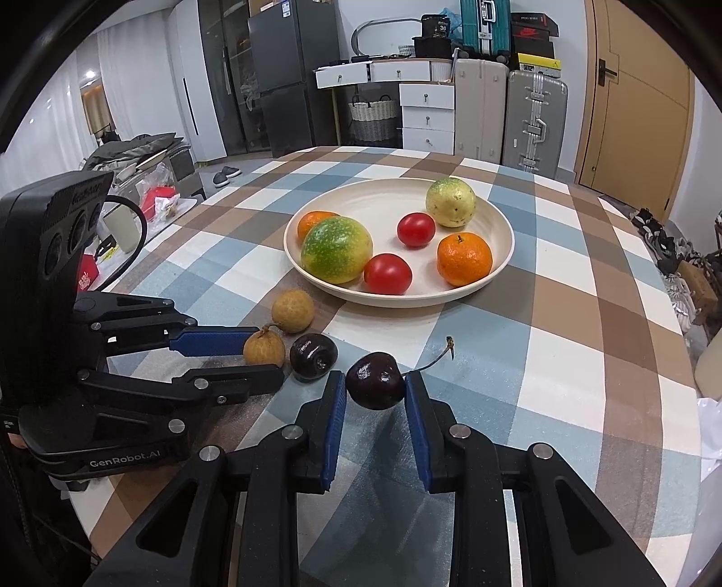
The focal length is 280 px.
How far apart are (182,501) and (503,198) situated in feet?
1.454

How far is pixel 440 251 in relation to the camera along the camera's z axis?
0.697 feet

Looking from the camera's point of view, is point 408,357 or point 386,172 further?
point 386,172

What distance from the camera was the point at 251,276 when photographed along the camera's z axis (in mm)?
260

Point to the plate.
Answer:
(492, 267)

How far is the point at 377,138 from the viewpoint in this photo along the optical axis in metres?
1.891

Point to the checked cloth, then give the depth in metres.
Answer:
[564,361], 0.171 metres

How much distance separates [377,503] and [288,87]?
2.667m

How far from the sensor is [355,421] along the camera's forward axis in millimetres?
158

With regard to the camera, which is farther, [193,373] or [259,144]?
[259,144]

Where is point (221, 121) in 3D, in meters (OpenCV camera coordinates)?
(-1.821, -2.273, 2.335)

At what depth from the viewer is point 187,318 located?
0.135 metres

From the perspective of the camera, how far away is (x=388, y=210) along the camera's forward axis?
1.046 ft

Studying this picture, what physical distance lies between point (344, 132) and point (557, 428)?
254.1 centimetres

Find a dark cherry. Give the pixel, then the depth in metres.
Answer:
(375,382), 0.129 metres

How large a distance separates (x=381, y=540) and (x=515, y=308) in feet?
0.641

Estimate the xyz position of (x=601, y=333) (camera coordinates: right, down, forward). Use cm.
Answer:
(20.2, 1.8, 18.4)

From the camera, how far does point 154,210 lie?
0.677m

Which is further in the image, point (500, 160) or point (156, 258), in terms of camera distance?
point (500, 160)

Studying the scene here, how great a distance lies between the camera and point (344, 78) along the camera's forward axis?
1.554 m
